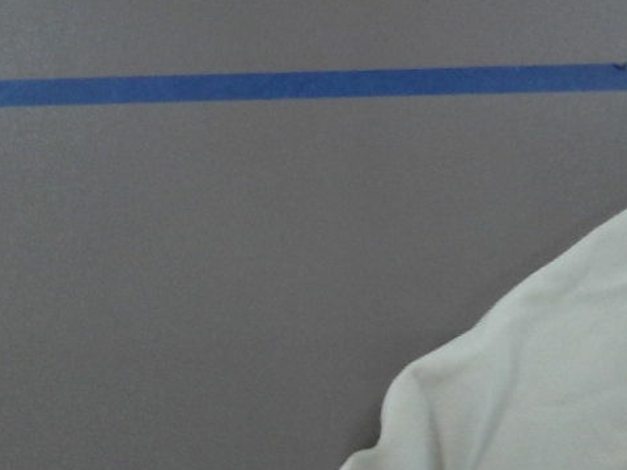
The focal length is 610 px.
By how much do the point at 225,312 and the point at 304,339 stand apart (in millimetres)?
28

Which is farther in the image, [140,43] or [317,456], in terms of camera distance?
[140,43]

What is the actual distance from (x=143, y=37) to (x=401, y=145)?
4.17 inches

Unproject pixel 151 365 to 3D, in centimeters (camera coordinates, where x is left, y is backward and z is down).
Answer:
(5.3, -20.0, 4.3)

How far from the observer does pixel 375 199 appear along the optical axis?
0.722 feet

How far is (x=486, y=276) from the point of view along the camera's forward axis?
0.699 ft

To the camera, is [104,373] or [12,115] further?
[12,115]

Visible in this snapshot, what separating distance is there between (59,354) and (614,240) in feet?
0.641

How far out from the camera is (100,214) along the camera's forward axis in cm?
21.4

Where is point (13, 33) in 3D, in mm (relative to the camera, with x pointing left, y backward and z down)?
(112, -233, -75)

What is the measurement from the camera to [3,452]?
0.191m

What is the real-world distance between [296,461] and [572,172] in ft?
0.474

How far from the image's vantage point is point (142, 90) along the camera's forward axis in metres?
0.229

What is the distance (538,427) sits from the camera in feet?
0.640

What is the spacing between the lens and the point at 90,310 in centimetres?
20.5

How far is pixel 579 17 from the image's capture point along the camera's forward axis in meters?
0.247

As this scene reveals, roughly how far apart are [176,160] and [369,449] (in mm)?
120

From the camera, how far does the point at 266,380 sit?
199 millimetres

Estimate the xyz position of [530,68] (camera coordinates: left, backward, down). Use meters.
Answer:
(-0.086, -0.239, -0.066)

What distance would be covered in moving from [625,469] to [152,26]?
0.750 feet

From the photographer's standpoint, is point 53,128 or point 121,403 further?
point 53,128
